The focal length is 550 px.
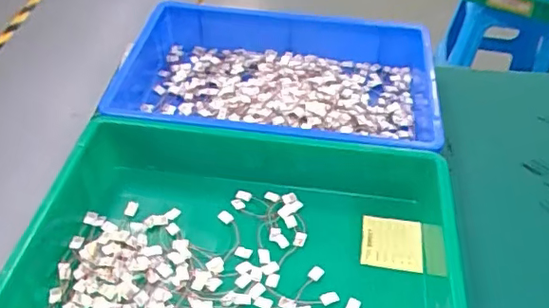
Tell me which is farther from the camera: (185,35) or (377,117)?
(185,35)

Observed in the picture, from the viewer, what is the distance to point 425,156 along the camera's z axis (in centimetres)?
64.9

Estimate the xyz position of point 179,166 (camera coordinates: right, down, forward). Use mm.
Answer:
(-119, 16, 690)

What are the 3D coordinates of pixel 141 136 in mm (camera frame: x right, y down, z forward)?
(-165, -21, 680)

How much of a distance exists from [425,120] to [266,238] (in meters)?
0.315

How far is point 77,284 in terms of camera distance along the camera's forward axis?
582 millimetres

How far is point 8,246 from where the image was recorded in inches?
74.05

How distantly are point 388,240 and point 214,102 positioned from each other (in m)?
0.317

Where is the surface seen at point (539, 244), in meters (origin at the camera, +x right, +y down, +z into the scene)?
(0.497, 0.171, 1.023)

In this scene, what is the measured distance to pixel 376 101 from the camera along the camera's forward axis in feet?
2.690

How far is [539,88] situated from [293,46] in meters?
0.404

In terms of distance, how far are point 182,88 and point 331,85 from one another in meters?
0.219

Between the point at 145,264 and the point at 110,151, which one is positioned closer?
the point at 145,264

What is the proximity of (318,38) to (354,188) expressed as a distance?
272 millimetres

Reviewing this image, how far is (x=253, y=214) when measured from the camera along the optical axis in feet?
2.182

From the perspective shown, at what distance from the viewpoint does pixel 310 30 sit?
0.837m

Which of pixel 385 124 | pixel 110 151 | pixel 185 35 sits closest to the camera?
pixel 110 151

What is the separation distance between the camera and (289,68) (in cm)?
83.8

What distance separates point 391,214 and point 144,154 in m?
0.321

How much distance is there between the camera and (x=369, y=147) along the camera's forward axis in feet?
2.150

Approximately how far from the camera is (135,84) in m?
0.775

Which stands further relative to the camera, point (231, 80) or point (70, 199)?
point (231, 80)

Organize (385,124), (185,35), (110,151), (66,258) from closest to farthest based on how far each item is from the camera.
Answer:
(66,258) < (110,151) < (385,124) < (185,35)
